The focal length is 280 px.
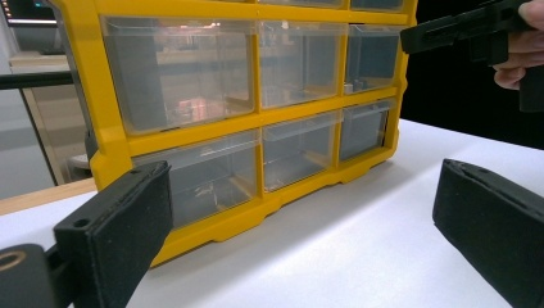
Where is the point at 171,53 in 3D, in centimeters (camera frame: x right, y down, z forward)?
(-7.5, -7.5, 20.6)

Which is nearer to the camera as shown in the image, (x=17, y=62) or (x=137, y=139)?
(x=137, y=139)

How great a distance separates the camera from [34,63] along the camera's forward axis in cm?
105.6

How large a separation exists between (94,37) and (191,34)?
0.210 feet

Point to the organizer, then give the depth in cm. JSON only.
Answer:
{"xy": [257, 121], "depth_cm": 26.8}

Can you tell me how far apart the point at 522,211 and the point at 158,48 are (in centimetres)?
21.4

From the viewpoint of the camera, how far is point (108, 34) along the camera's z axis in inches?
6.79

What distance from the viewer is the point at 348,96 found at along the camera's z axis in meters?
0.340

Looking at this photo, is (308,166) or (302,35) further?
(308,166)

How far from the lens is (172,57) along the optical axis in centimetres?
20.8

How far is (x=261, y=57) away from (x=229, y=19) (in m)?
0.048

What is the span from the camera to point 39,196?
0.368 meters

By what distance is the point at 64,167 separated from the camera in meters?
1.167

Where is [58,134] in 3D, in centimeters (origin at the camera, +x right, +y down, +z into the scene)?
(-86.5, -8.0, 111.5)

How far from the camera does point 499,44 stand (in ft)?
0.833

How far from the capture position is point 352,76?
345 mm

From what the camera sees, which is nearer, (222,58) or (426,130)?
(222,58)
